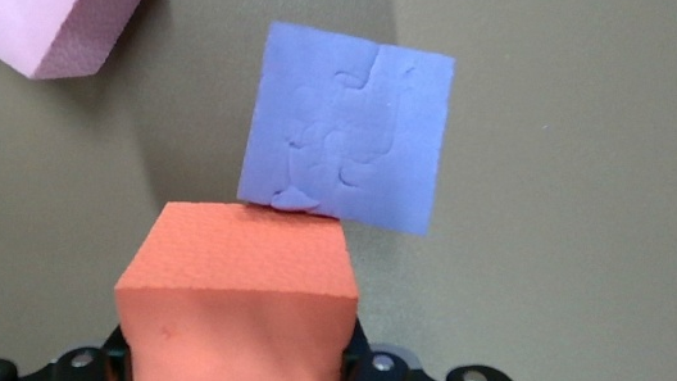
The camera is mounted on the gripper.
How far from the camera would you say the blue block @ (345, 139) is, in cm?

15.7 cm.

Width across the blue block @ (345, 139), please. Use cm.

I'd estimate 5.9 cm.

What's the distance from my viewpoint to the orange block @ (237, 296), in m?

The depth is 0.117 m.

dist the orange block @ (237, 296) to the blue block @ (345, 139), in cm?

~6.3 cm

